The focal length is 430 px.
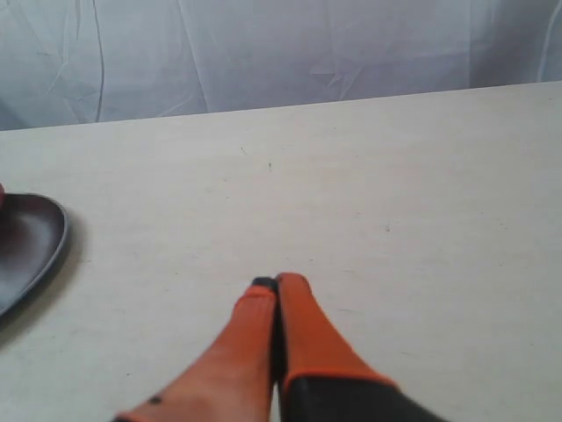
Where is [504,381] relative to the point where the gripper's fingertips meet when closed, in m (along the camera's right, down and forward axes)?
(0.142, 0.087, 0.156)

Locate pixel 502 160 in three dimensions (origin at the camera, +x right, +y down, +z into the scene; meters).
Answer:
(0.248, -0.037, 0.485)

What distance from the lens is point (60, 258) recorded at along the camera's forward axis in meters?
0.44

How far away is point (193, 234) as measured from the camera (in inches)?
17.52

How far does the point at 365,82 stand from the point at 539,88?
276mm

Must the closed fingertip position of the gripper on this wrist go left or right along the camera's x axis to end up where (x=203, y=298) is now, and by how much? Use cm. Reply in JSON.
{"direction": "left", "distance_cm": 6.4}

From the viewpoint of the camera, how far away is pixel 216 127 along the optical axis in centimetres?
66.4

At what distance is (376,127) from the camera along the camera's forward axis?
593mm

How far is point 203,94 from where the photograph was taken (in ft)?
2.78

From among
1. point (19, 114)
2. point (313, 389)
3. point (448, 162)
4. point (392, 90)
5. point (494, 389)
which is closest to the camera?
point (313, 389)

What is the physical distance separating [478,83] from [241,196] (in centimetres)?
51.2

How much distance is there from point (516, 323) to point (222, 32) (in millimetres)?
656

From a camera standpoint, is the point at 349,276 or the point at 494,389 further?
the point at 349,276

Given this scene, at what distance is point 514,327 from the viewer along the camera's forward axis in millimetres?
307

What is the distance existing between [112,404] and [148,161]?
0.36m

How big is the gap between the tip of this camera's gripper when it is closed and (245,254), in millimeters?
291

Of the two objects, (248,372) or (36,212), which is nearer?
(248,372)

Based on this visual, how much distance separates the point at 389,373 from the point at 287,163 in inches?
12.04

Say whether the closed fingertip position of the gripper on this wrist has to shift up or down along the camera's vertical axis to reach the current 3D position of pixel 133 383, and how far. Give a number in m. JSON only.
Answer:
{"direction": "down", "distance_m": 0.102}

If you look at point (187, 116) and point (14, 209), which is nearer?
point (14, 209)

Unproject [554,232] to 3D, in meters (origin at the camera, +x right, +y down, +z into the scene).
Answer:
(0.239, 0.033, 0.380)

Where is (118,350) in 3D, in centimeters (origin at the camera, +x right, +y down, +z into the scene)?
(-12.4, 12.0, 33.5)

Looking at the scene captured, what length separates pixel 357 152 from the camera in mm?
542

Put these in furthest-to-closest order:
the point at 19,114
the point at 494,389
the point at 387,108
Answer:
1. the point at 19,114
2. the point at 387,108
3. the point at 494,389

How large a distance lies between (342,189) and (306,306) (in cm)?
38.7

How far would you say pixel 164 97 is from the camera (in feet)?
2.83

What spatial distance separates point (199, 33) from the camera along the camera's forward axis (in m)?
0.78
